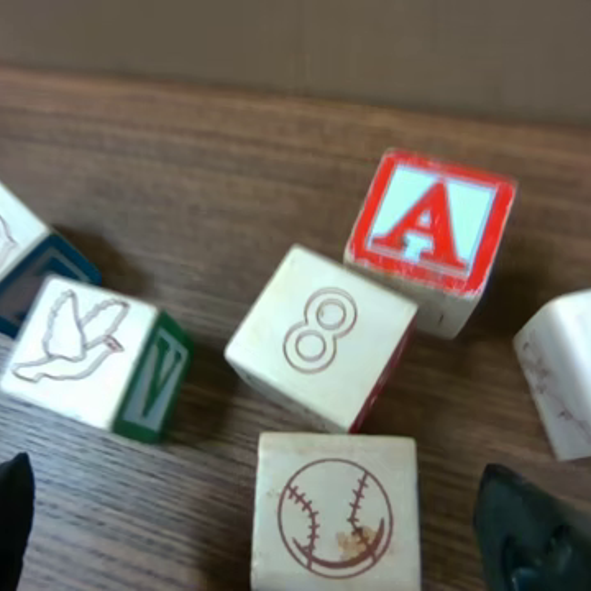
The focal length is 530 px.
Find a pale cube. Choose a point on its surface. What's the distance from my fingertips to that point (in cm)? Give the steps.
Where the fingertips would meet: pixel (253, 489), depth: about 9.5 cm
Pale cube: pixel (316, 345), depth: about 11.0 cm
Forward = object depth - fingertip depth = 11.0 - 9.5 = 1.5 cm
Right of the fingertips: about 1.3 cm
Down from the fingertips: about -2.4 cm
Total distance = sqrt(forward^2 + right^2 + down^2) = sqrt(1.5^2 + 1.3^2 + (-2.4)^2) = 3.1 cm
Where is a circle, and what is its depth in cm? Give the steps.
Location: (355, 514)
Edge pixels: (278, 518), (393, 518)
Apparent size = 393 - 278 = 115 px
Real size: about 2.1 cm
Depth = focal length * real size / apparent size = 530 * 2.1 / 115 = 9.7 cm
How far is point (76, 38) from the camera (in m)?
0.18
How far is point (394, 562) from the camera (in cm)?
9.4
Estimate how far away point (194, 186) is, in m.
0.17
